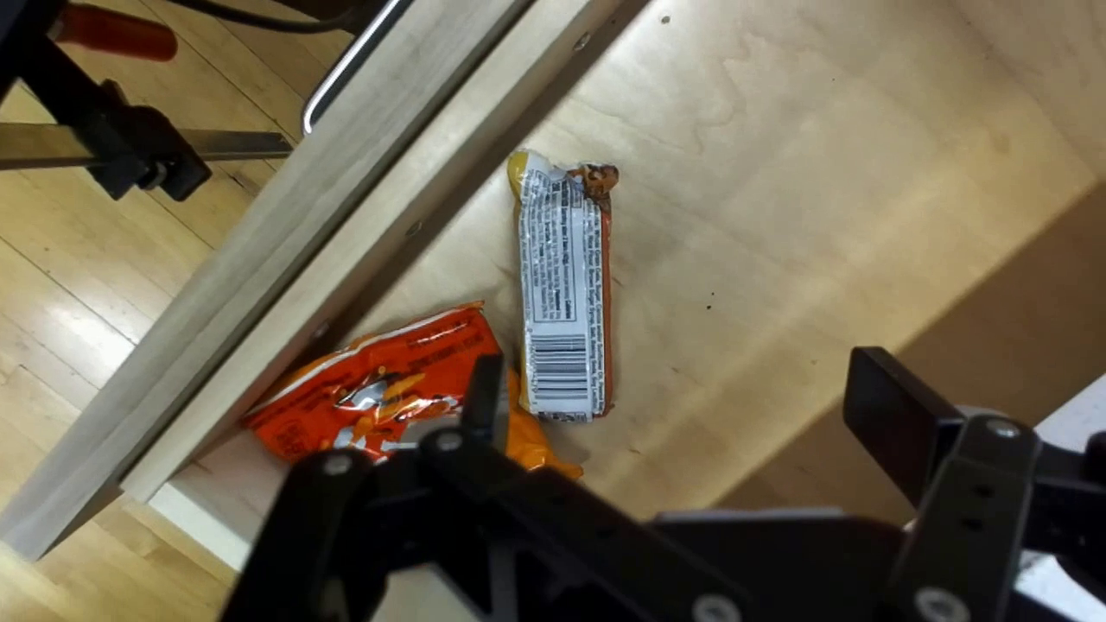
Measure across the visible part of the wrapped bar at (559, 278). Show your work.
Physical size: about 11.4 cm
Opposite edges: (554, 420), (563, 169)
Apparent size = sqrt((563 - 554)^2 + (420 - 169)^2) = 251 px
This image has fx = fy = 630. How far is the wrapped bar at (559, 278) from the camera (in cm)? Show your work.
Depth = focal length * physical size / apparent size = 630 * 11.4 / 251 = 28.6 cm
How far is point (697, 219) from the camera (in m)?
0.28
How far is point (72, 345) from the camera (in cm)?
113.8
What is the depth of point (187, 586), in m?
1.22
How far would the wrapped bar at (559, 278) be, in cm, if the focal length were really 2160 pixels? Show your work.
Depth = focal length * physical size / apparent size = 2160 * 11.4 / 251 = 98.1 cm
